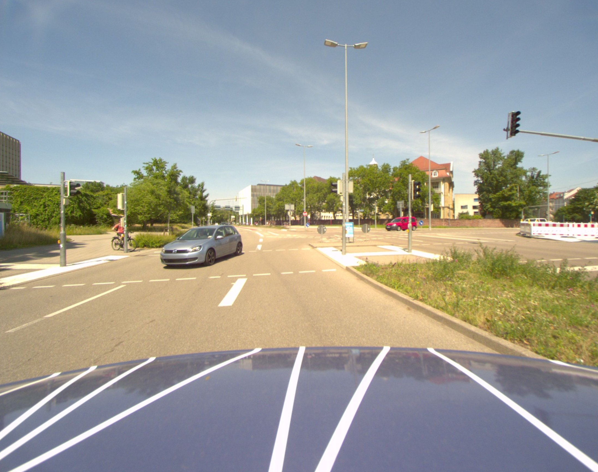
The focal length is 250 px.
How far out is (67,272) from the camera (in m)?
9.11

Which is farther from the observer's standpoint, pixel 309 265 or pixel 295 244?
pixel 295 244

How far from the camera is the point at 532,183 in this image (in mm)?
62676

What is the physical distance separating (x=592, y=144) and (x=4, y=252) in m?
29.9

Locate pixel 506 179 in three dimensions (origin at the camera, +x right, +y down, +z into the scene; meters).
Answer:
(57.53, -15.70, 67.59)

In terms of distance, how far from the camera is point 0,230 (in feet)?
51.1

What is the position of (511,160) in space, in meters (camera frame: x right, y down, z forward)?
(59.99, -21.46, 68.45)

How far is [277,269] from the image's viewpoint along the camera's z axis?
8848 mm

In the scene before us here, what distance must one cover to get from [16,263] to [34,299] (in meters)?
6.93

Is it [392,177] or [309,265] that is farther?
[392,177]

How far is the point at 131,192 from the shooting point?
112 ft

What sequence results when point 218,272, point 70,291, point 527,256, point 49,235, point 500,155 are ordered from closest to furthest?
point 70,291 → point 218,272 → point 527,256 → point 49,235 → point 500,155

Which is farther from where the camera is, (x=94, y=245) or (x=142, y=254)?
(x=94, y=245)

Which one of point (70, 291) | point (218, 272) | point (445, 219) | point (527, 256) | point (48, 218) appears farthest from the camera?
point (445, 219)

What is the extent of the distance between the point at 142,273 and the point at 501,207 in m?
82.8

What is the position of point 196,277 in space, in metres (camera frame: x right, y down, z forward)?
(-3.20, 1.28, 7.93)

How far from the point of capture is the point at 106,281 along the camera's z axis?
781cm

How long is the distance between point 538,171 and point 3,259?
89649mm

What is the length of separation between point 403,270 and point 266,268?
4561 millimetres

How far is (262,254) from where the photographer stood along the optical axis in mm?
12793

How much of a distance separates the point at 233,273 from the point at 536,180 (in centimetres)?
8310

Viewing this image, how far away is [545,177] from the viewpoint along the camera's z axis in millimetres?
60432

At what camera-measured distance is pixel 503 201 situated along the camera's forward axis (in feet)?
212
